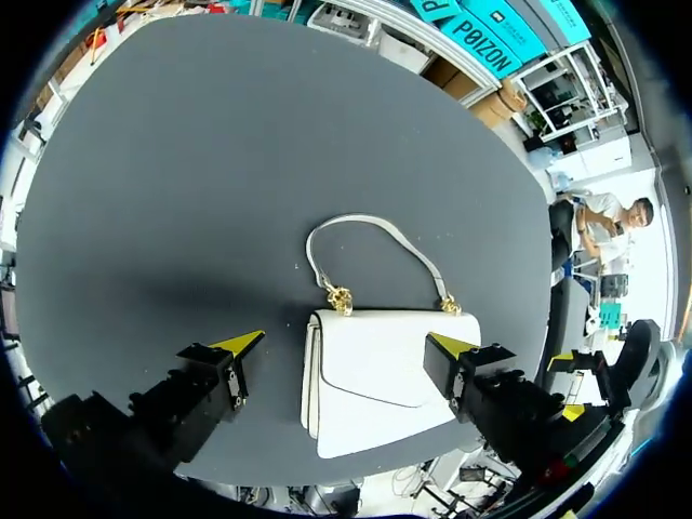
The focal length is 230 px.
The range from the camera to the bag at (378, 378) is 7 in.
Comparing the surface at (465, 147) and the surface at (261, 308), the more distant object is the surface at (465, 147).
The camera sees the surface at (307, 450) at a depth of 8 in.
